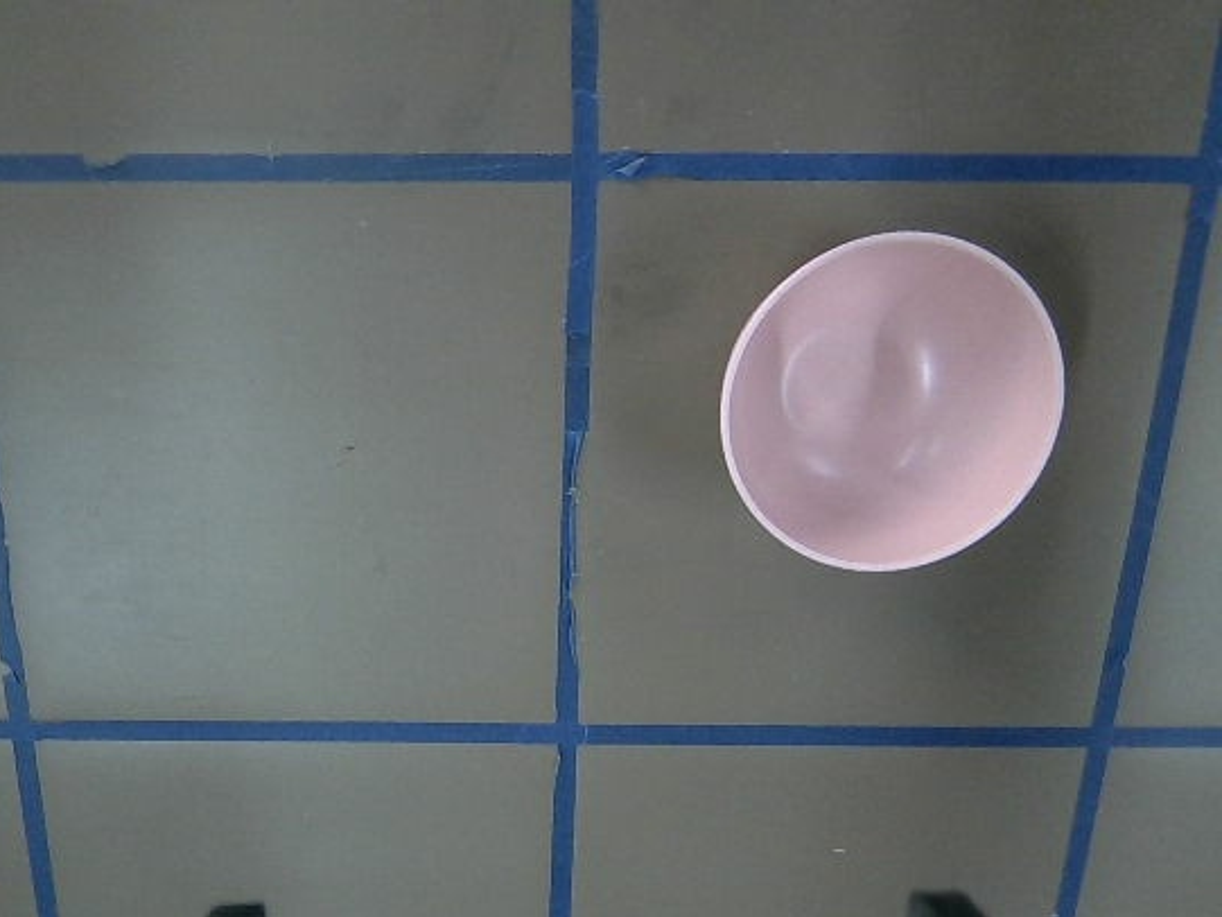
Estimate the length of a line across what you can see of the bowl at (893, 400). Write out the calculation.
Real size: about 11.8 cm
Edge pixels: (893, 233), (893, 570)
Size in the image = 570 - 233 = 337 px
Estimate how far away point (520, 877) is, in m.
0.49
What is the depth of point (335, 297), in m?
0.41
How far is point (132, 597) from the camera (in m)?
0.45
